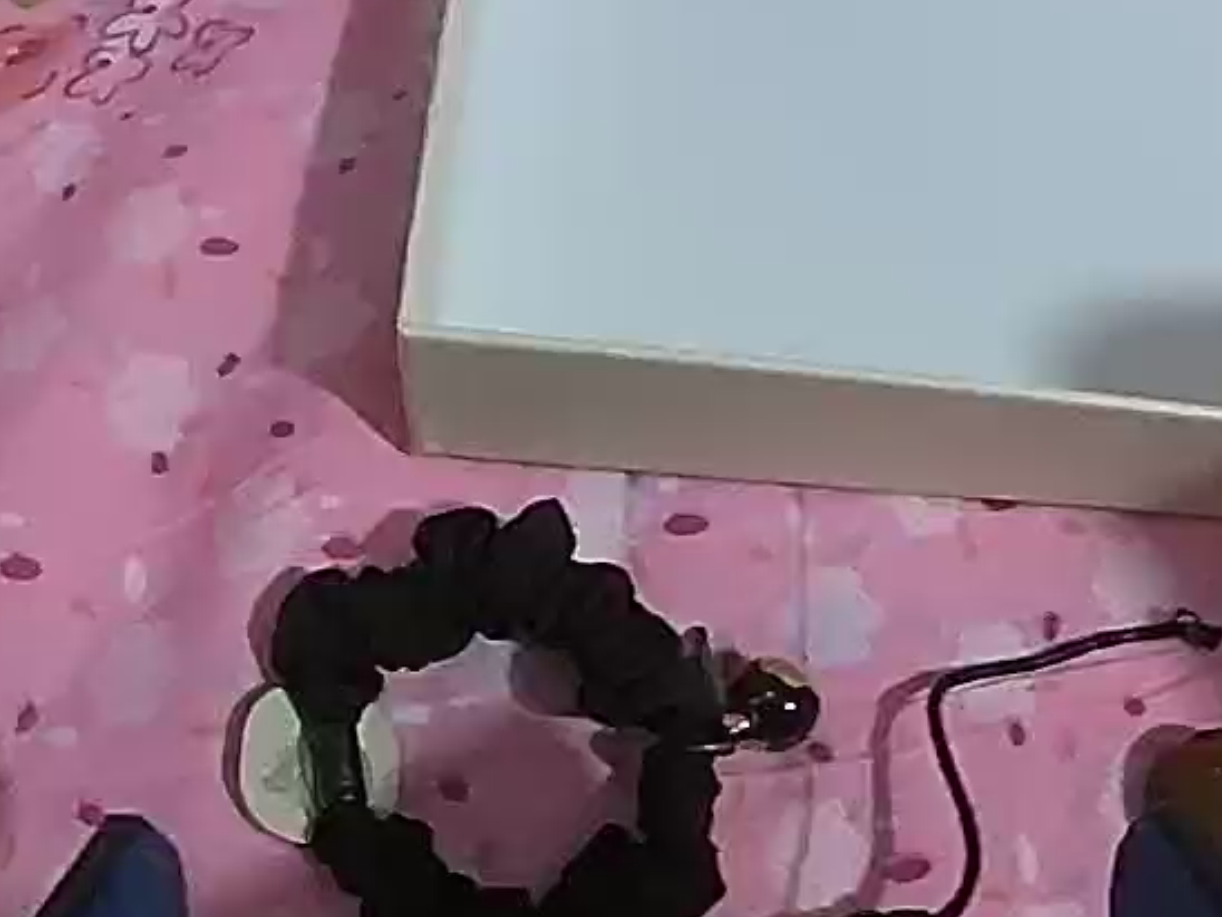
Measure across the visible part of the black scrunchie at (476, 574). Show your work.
Actual span ≈ 7.1 cm
Edge pixels: (290, 592), (707, 909)
Span in pixels = √((707 − 290)² + (909 − 592)²) = 524 px
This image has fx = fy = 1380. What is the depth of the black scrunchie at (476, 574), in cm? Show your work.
Depth = focal length × actual span ÷ span in pixels = 1380 × 7.1 ÷ 524 = 18.7 cm
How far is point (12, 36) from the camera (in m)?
0.24
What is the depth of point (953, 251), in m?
0.24
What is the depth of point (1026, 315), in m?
0.23
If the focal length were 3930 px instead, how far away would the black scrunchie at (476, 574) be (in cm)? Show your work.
Depth = focal length × actual span ÷ span in pixels = 3930 × 7.1 ÷ 524 = 53.2 cm
